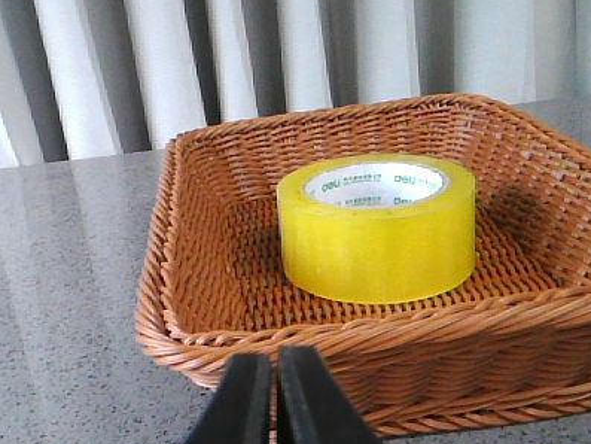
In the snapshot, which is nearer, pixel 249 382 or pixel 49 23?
pixel 249 382

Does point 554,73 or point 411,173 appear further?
point 554,73

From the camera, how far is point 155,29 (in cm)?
70.1

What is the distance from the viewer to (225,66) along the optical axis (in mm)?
720

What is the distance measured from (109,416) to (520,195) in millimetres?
269

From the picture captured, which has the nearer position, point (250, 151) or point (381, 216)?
point (381, 216)

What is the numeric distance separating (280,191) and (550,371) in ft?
0.588

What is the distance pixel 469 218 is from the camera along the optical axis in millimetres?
384

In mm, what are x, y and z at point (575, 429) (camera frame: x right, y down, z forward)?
(109, 81, 290)

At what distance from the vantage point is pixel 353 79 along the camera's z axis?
2.445ft

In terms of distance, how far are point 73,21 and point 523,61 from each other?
0.439m

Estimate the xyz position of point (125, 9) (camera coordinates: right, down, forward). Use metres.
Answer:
(-0.164, -0.205, 0.705)

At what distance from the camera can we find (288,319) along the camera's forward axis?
0.371 meters

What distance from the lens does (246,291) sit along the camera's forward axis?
0.406 meters

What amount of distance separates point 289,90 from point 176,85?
113 millimetres

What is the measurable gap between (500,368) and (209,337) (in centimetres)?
10.9

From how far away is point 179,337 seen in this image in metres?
0.250

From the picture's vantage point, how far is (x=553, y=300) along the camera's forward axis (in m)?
0.250

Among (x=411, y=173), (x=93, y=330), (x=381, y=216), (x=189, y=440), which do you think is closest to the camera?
(x=189, y=440)

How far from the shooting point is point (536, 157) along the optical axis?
0.440 meters

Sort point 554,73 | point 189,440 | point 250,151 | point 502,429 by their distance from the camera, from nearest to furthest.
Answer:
point 189,440, point 502,429, point 250,151, point 554,73

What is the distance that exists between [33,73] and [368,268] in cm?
49.4

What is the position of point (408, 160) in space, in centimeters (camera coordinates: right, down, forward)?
(6.8, -3.7, 43.9)
